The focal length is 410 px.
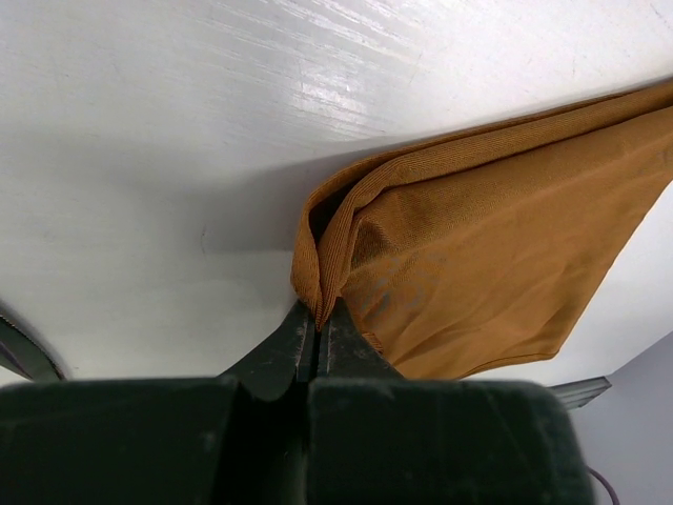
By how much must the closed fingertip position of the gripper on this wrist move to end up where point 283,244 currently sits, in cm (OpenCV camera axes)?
(-1.5, -2.1, 0.4)

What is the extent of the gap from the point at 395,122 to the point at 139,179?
0.079 metres

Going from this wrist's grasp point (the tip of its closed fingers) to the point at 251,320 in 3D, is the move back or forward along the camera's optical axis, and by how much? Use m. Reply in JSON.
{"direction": "forward", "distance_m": 0.031}

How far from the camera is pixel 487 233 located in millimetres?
190

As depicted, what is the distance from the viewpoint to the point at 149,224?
4.94 inches

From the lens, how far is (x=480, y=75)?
0.131 meters

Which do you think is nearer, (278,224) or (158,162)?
(158,162)

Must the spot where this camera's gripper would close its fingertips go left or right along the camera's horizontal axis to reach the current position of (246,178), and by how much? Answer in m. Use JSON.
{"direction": "left", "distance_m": 0.023}

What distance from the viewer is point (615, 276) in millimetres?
315

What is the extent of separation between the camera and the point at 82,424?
0.104 feet

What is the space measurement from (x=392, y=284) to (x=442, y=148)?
0.233ft

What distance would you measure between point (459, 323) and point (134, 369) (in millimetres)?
178

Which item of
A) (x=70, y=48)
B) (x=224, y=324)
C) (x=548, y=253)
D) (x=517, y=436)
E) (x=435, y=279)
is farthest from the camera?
(x=548, y=253)

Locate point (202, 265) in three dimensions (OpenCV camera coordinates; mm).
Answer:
(-49, 3, 146)

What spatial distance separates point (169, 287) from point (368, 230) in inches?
2.96

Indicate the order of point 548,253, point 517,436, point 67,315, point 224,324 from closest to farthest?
point 517,436, point 67,315, point 224,324, point 548,253

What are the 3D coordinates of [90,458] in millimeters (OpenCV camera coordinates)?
(-18, 15, 30)

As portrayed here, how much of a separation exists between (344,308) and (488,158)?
8.1 cm

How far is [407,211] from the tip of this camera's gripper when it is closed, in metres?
0.047

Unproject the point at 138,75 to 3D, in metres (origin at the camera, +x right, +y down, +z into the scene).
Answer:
(-0.047, -0.043, 0.095)

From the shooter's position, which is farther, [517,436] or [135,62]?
[135,62]

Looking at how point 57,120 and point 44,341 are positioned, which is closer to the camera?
point 57,120

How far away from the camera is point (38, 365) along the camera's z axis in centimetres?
14.9

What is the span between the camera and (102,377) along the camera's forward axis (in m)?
0.169

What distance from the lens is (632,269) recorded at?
12.59 inches

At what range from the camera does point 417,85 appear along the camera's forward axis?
126 millimetres

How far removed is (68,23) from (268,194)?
0.217ft
